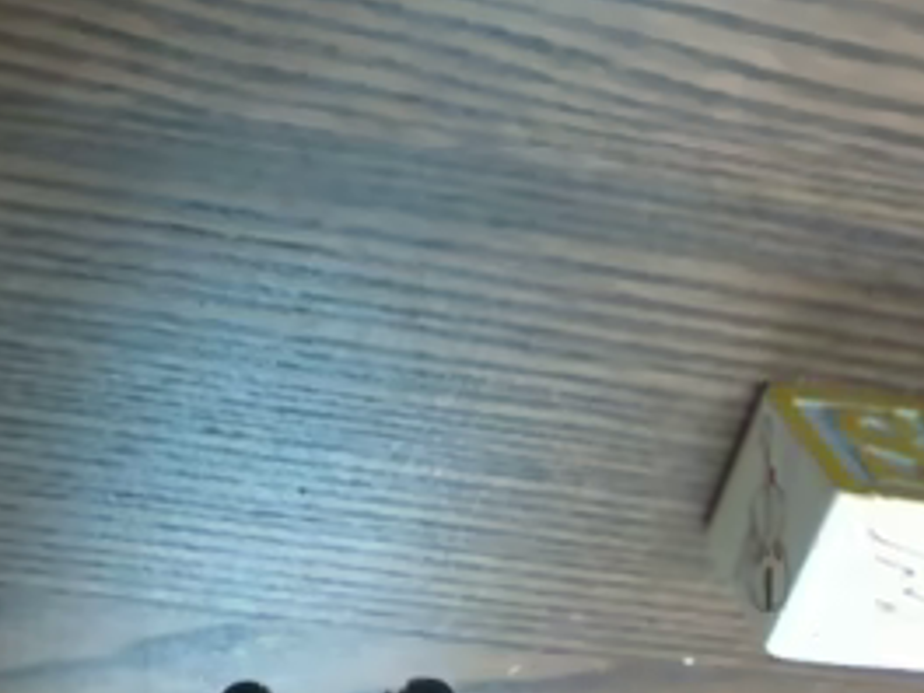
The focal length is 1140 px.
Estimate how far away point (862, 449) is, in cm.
16.7
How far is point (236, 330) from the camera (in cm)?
17.2
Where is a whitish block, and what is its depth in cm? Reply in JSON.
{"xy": [862, 516], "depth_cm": 15.7}
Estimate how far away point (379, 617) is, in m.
0.202
